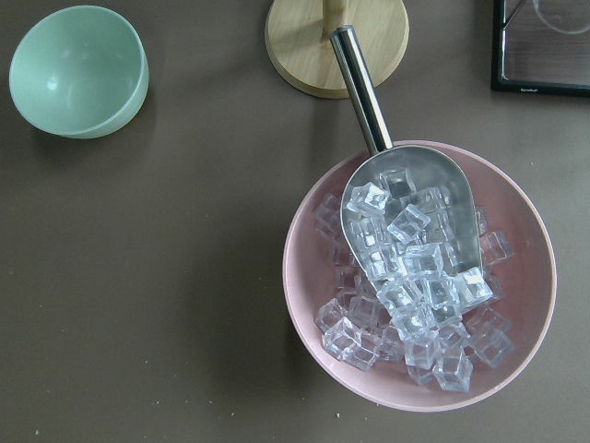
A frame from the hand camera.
The direct distance between the pink ice bowl at pixel column 314, row 268 and pixel column 195, row 204 works out to 14.5 cm.
In this photo, of pixel column 325, row 33 and the pink ice bowl at pixel column 314, row 268, the more distant one is pixel column 325, row 33.
Pixel column 207, row 362 is at a depth of 40.7 cm.
In the real scene, pixel column 325, row 33 and pixel column 203, row 251 are separated by 25.5 cm, point to point.
The scene depth at pixel column 195, row 204 is 43.4 cm.
Of pixel column 302, row 350 and pixel column 137, row 29, the one nearer the lens is pixel column 302, row 350.
The actual distance between pixel column 207, row 362 and pixel column 302, row 350 is close to 9.2 cm.
The scene depth at pixel column 503, row 62 is 42.7 cm.
